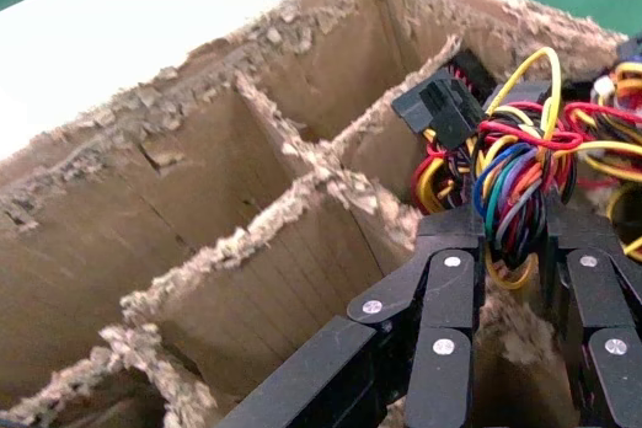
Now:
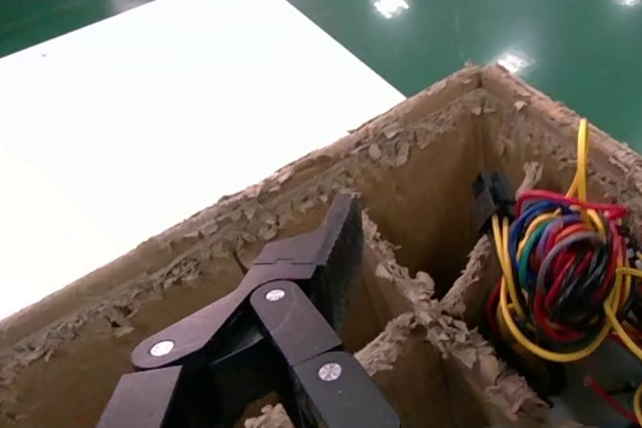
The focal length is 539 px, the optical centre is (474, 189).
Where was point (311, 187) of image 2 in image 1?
[212, 74]
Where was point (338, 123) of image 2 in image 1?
hidden
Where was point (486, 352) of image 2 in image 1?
[387, 199]
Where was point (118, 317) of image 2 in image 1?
[20, 213]
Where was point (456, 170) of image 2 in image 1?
[369, 60]
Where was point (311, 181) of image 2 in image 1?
[211, 68]
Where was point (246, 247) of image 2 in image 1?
[151, 139]
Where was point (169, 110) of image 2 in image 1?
[105, 81]
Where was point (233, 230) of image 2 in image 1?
[132, 120]
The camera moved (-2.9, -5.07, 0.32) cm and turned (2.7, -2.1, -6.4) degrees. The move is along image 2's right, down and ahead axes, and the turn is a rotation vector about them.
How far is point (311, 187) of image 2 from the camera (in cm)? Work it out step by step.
Match in image 1: (212, 74)
Lens distortion: small
Without the rotation = (212, 74) rotated by (-2.7, 2.1, 6.4) degrees = (251, 75)
Shift in y = 75 - 187 = -112 px
Pixels from centre = 75 - 189 = -114 px
Depth = (focal length * move down - pixels from centre * move ahead) / shift = (539 * (-5.07) - (-114) * 0.32) / (-112) = (-2732.73 - (-36.48)) / (-112) = -2696.25 / (-112) = 24.1 cm
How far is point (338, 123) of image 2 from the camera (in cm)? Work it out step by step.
Match in image 1: hidden, so can't triangulate
Estimated depth: about 66.1 cm
